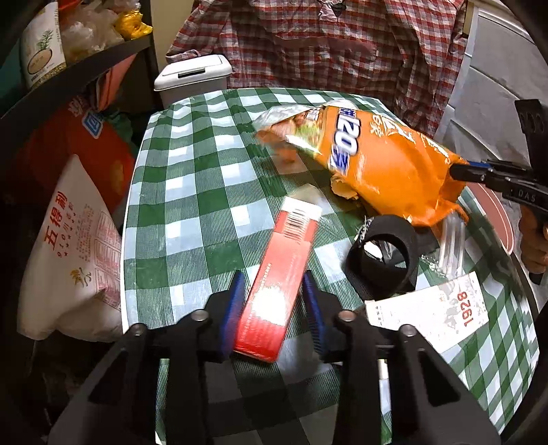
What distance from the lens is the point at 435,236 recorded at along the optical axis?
176 mm

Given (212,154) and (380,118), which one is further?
(212,154)

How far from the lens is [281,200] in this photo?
18.8cm

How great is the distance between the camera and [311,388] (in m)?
0.102

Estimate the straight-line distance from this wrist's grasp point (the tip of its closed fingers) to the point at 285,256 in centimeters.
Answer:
1.9

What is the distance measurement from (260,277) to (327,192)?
0.119 m

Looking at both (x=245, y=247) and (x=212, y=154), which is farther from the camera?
(x=212, y=154)

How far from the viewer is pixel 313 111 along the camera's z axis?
0.571ft

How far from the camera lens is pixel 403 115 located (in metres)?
0.508

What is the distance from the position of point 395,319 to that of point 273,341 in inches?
2.71

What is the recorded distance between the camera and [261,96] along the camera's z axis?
31.6 centimetres

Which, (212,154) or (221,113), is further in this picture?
(221,113)

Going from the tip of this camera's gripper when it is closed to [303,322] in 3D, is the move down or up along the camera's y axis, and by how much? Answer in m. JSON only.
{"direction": "down", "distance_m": 0.032}

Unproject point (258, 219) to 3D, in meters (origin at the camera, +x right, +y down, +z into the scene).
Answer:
(-0.013, -0.003, 0.175)

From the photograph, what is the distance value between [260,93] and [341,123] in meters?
0.225

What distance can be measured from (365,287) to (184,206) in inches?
6.58

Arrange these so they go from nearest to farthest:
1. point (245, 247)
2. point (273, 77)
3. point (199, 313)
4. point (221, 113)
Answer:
point (199, 313)
point (245, 247)
point (221, 113)
point (273, 77)

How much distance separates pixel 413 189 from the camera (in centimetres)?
16.1

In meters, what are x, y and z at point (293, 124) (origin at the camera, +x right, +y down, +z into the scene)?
(0.017, -0.089, 0.176)

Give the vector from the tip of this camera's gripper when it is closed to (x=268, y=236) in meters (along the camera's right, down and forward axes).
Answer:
(-0.005, -0.024, 0.036)

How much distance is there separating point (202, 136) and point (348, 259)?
220 millimetres

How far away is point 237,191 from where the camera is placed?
0.627ft

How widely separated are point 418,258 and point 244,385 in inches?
5.32

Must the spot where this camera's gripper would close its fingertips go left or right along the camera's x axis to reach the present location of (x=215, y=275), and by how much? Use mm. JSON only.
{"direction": "left", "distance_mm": 43}

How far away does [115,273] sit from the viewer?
237 millimetres

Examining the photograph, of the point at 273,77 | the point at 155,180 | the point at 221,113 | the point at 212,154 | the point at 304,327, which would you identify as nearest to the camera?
the point at 304,327

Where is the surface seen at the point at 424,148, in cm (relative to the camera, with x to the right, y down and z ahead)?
(15.6, -7.8, 16.9)
